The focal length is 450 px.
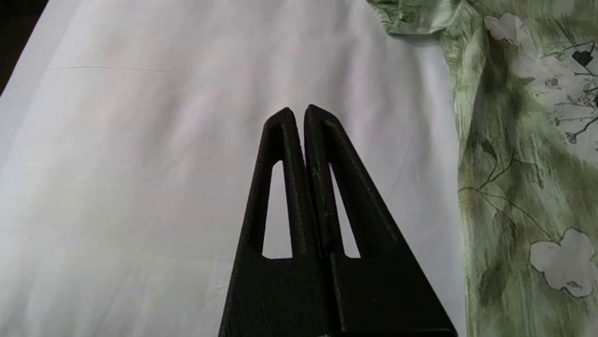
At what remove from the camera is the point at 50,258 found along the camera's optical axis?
0.258 metres

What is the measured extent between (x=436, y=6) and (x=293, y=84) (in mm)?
150

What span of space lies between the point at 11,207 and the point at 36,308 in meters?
0.064

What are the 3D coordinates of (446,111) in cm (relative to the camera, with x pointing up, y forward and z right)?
(4.5, 36.0, 11.3)

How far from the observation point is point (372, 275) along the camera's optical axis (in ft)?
0.265

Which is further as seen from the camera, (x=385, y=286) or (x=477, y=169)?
(x=477, y=169)

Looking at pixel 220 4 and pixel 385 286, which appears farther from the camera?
pixel 220 4

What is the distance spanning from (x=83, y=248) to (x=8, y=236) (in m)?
0.046

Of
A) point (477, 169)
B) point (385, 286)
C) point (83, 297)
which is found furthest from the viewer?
point (477, 169)

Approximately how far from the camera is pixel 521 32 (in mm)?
419

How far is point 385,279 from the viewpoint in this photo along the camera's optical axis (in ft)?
0.263

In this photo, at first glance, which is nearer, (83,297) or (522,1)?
(83,297)

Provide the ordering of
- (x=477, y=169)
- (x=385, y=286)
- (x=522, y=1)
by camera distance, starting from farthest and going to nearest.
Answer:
(x=522, y=1), (x=477, y=169), (x=385, y=286)

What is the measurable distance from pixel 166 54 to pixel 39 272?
18.1 centimetres

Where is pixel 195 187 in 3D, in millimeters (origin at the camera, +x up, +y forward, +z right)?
(-12, 288, -68)

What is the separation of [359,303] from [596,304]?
0.924 feet

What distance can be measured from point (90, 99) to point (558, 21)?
417 millimetres

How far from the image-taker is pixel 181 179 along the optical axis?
0.944 feet

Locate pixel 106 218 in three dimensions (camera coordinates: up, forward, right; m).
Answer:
(-0.031, 0.271, -0.120)

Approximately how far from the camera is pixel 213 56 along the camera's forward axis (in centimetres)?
34.9

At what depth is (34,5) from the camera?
1241mm

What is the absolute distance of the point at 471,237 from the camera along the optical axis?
29.8 cm

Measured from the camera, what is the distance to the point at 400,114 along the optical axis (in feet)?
1.147
